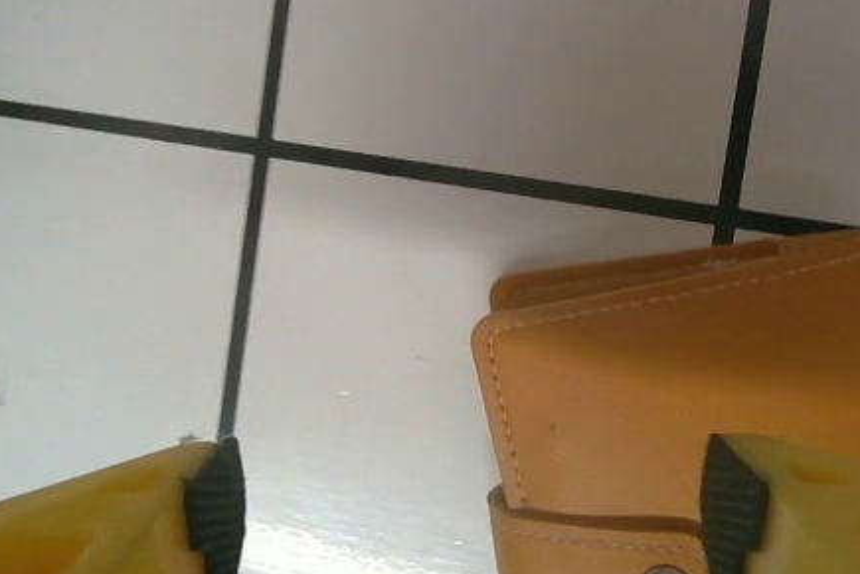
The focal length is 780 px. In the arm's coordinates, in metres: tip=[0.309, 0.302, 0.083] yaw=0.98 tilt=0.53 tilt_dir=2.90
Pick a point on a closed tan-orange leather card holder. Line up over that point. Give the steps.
Closed tan-orange leather card holder: pixel (702, 392)
Spot straight below the gripper: (525, 387)
Offset right in the image ≈ 0.031 m
Offset up in the image ≈ -0.001 m
Image right, in the arm's axes = (cos(yaw), sin(yaw)) = (cos(0.98), sin(0.98)) = (0.557, 0.830)
Image up, in the arm's axes = (-sin(yaw), cos(yaw)) = (-0.830, 0.557)
Move = offset right * image right + offset up * image up = 0.031 * (0.557, 0.830) + (-0.001) * (-0.830, 0.557) = (0.018, 0.025) m
Target = tip + move = (0.309, 0.302) + (0.018, 0.025) = (0.327, 0.327) m
Length of the move = sqrt(0.018^2 + 0.025^2) = 0.031 m
Lined up already (within 0.02 m)? 0.031 >= 0.02, so no
